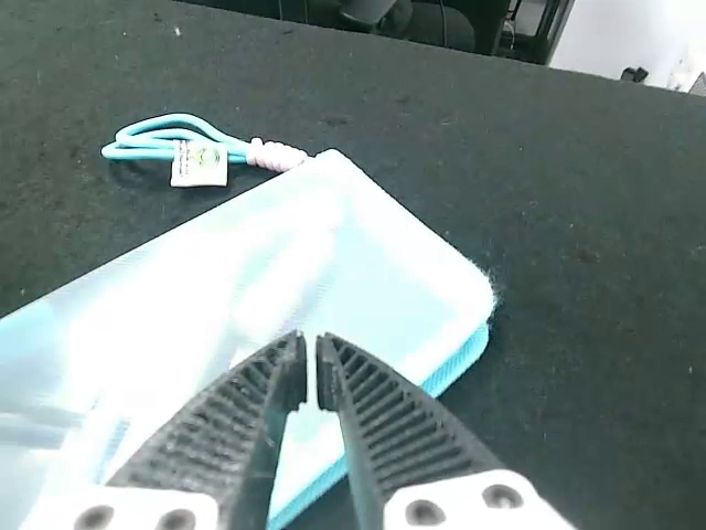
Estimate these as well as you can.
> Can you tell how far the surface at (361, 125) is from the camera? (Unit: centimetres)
About 30.8 centimetres from the camera.
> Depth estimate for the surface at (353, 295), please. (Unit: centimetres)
Looks like 23.8 centimetres.
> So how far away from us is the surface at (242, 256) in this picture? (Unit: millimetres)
That's 246 millimetres.
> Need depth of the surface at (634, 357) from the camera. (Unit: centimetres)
The camera is 21.4 centimetres from the surface at (634, 357).
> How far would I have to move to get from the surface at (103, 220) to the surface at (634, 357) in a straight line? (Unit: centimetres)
Roughly 26.0 centimetres in a straight line.
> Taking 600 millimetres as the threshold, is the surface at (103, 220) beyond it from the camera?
No.
